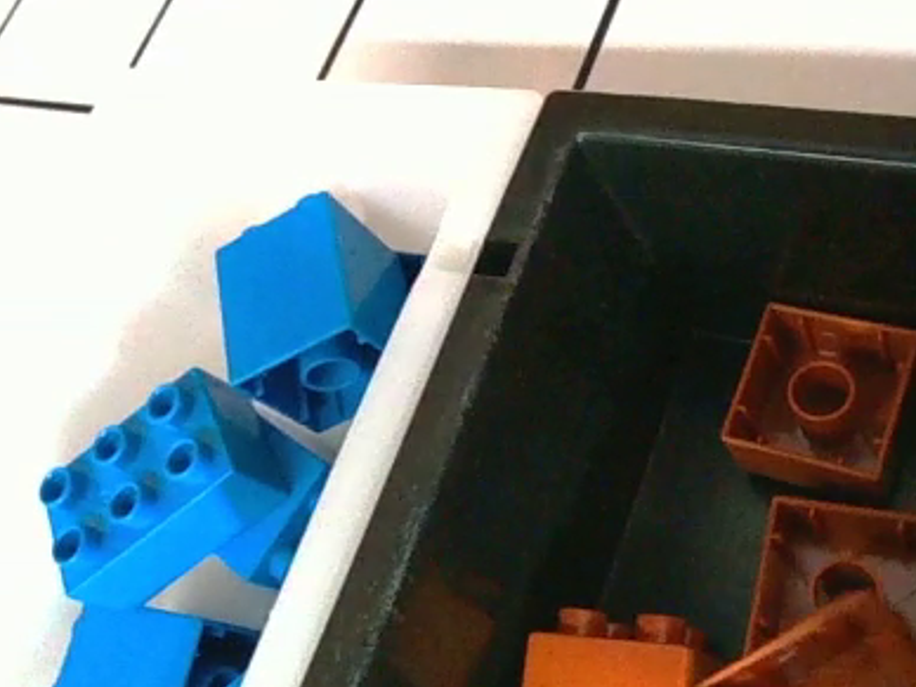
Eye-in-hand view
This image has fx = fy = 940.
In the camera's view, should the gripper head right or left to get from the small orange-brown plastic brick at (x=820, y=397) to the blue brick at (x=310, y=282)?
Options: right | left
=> left
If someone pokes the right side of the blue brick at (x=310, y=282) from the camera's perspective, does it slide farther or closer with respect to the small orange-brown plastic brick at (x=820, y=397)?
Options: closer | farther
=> farther
